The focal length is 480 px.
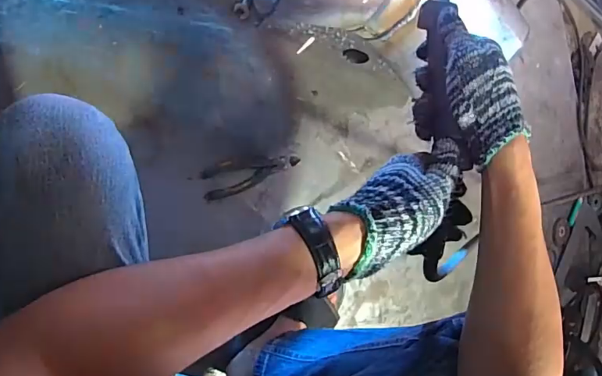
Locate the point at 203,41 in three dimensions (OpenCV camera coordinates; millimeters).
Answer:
(-162, -242, 757)

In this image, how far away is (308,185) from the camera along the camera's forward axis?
843 mm

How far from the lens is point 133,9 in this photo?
70.3cm

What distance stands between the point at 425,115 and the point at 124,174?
0.913 ft

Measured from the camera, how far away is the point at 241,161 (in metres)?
0.799

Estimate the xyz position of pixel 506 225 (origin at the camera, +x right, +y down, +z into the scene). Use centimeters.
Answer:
(17.4, 3.5, 38.1)

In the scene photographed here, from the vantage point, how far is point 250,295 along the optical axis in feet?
1.012

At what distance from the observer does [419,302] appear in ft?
3.208

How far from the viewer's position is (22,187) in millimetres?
268

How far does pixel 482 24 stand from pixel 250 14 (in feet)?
1.309

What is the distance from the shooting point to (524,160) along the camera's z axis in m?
0.379

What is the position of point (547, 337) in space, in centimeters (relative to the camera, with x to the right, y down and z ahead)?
(20.9, 13.2, 35.6)

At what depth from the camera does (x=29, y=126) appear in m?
0.277

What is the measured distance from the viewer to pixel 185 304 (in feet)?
0.939

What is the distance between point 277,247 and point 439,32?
0.257 m
